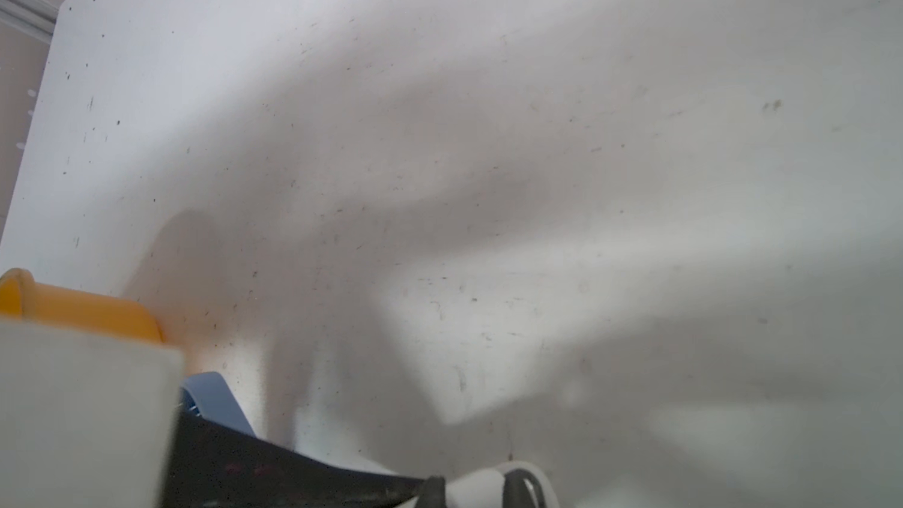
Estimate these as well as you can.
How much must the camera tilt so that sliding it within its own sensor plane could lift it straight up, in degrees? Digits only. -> 54
